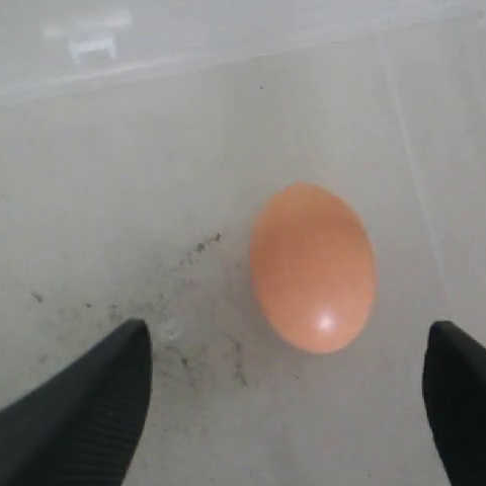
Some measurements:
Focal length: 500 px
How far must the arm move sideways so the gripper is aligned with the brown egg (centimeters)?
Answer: right by 0.6 cm
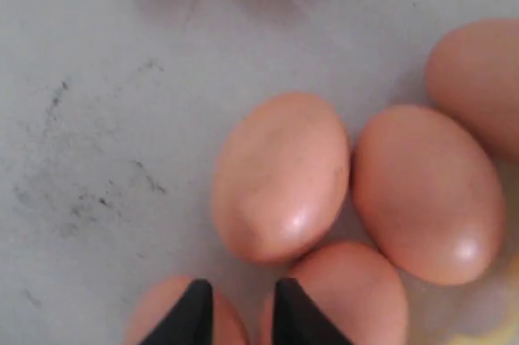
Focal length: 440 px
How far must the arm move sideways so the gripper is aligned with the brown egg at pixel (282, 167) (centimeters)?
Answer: right by 1.0 cm
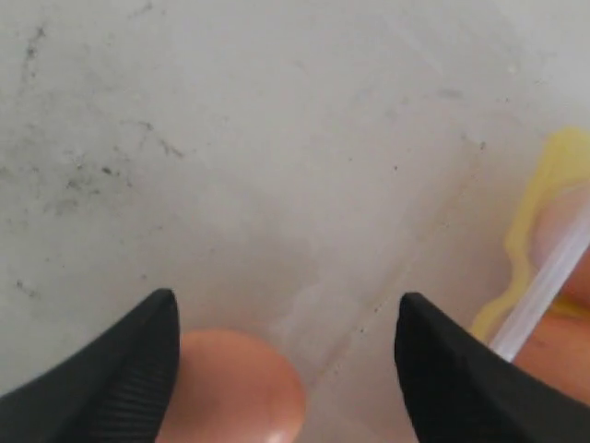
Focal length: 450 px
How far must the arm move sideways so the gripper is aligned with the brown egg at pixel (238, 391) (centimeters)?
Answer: left by 1.4 cm
